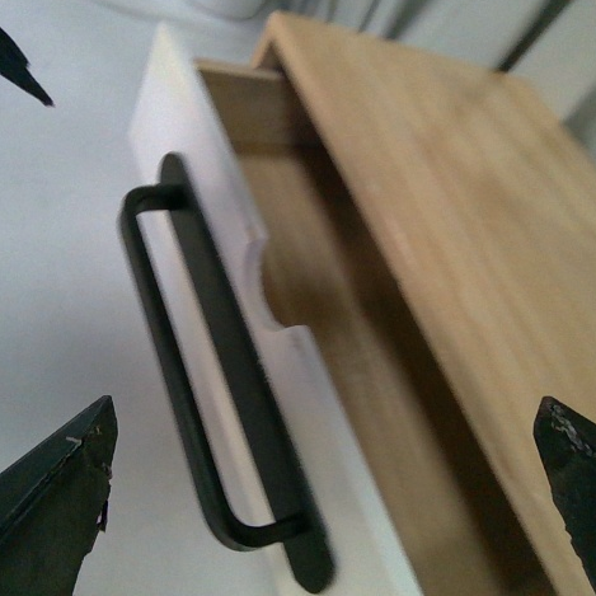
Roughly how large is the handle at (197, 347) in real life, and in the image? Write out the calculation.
Actual size ~ 16.2 cm
Endpoints: (137, 189), (272, 543)
Size in the image = sqrt((272 - 137)**2 + (543 - 189)**2) = 379 px
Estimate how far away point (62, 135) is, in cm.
45.1
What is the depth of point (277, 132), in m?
0.345
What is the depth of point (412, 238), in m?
0.231
